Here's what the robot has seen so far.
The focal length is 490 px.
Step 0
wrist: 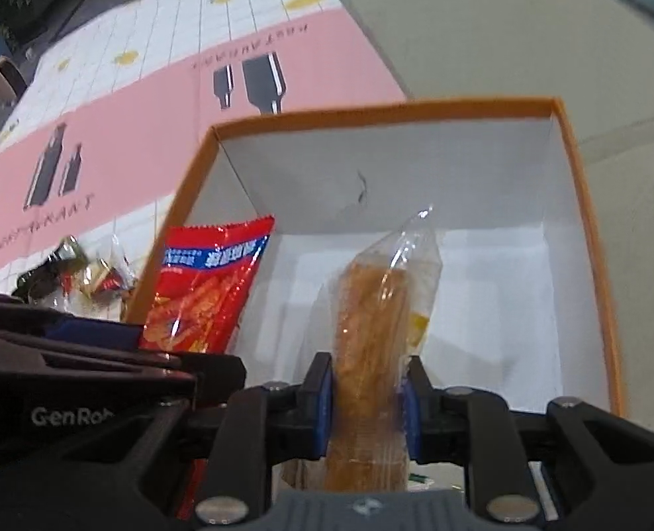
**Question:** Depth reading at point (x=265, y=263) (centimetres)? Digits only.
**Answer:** 36.5

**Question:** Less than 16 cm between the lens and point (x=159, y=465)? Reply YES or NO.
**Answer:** YES

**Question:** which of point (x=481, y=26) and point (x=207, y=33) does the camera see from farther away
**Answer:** point (x=207, y=33)

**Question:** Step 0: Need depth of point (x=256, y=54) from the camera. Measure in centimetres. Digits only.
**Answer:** 57.7

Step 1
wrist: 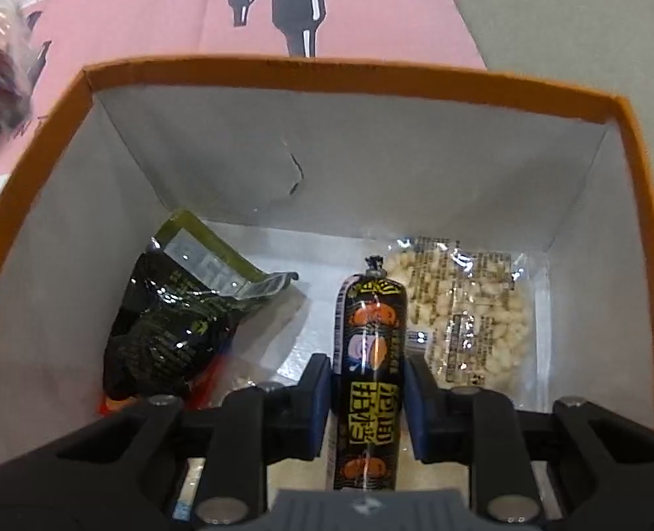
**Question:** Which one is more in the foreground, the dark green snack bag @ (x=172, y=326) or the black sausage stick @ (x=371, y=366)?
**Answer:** black sausage stick

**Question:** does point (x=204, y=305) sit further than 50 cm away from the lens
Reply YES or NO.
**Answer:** NO

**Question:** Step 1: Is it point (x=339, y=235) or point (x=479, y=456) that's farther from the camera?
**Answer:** point (x=339, y=235)

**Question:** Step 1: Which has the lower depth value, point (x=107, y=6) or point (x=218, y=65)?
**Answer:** point (x=218, y=65)

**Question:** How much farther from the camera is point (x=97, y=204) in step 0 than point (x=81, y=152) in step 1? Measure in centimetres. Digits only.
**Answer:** 29.0

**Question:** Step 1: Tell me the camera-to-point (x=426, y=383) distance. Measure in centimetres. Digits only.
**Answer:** 10.9

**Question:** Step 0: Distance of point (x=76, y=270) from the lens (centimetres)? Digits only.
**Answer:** 38.8

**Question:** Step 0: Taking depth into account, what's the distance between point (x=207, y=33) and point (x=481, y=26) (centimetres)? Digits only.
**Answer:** 39.8

